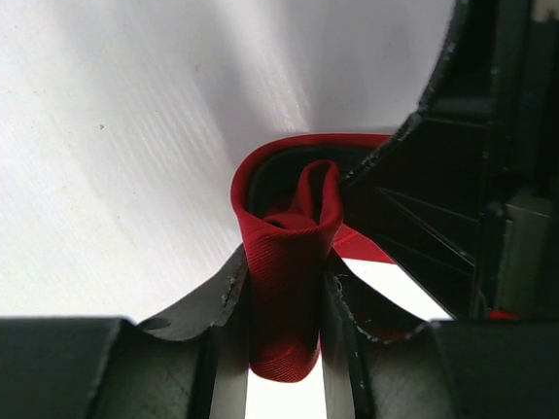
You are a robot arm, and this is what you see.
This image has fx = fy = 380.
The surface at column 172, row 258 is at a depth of 208 millimeters.
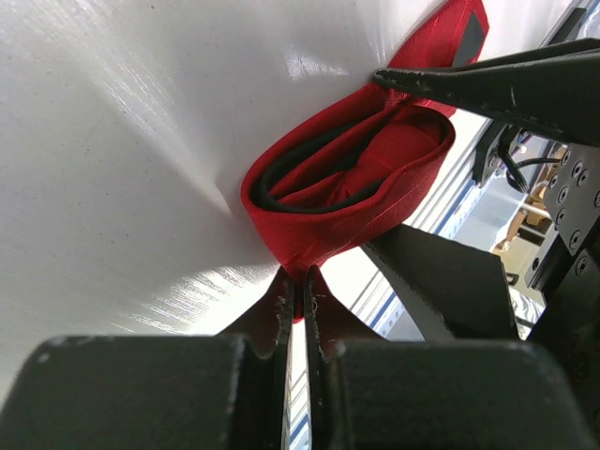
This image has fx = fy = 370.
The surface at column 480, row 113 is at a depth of 113 millimeters.
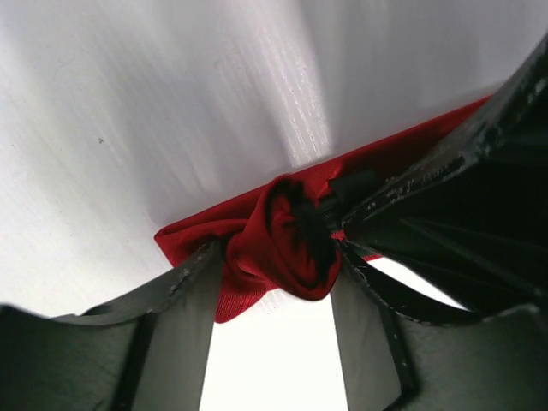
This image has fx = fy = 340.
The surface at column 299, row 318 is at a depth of 180 millimeters.
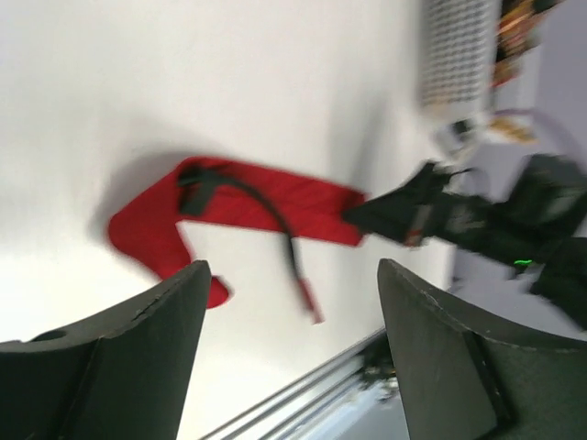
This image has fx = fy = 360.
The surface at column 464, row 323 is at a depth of 81 millimeters.
